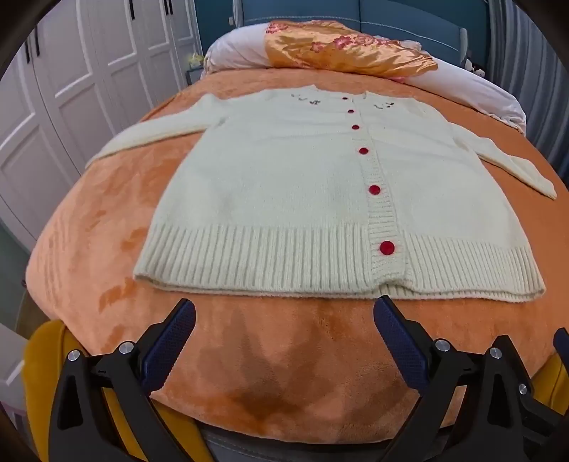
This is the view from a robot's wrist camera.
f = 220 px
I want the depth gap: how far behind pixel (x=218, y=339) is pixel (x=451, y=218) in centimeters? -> 4.4 cm
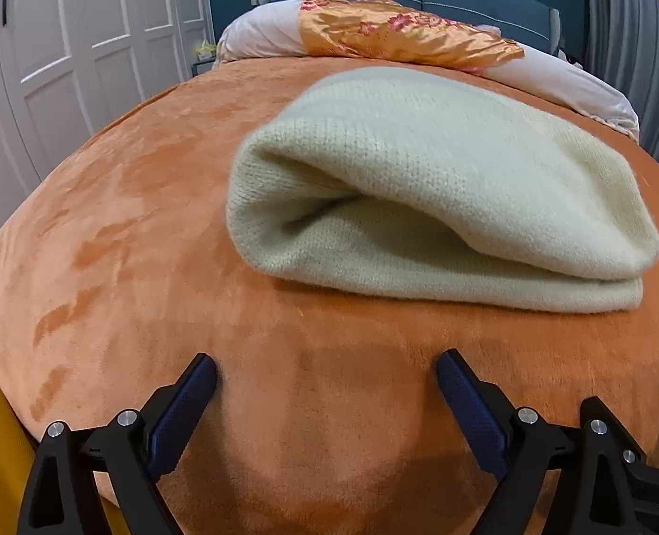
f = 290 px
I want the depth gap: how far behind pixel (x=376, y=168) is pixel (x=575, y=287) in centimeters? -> 2.8 cm
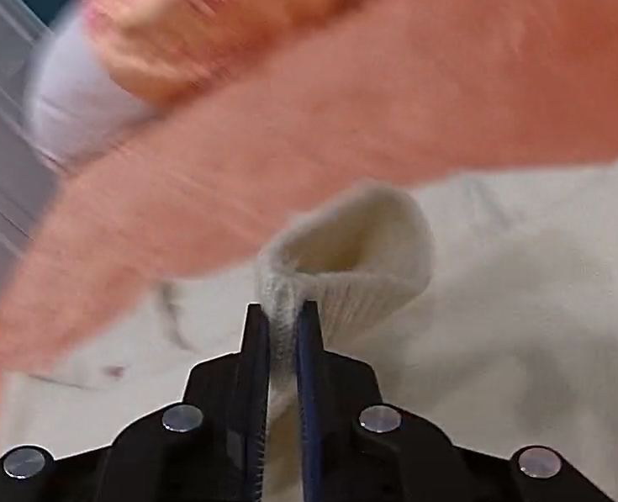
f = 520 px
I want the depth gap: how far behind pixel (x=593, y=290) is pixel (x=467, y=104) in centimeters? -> 15.7 cm
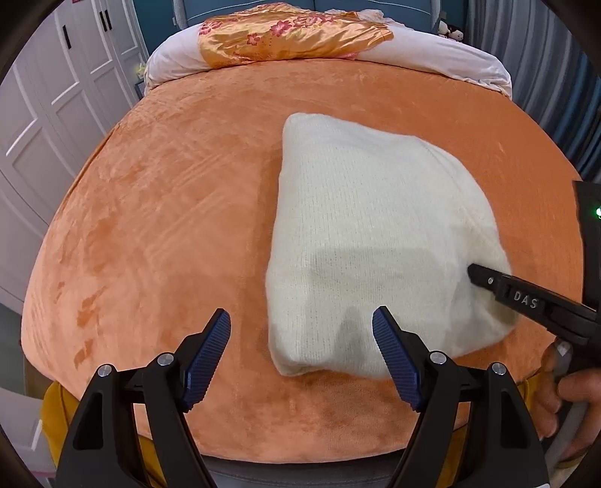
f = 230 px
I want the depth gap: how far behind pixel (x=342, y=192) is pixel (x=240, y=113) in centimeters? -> 23.8 cm
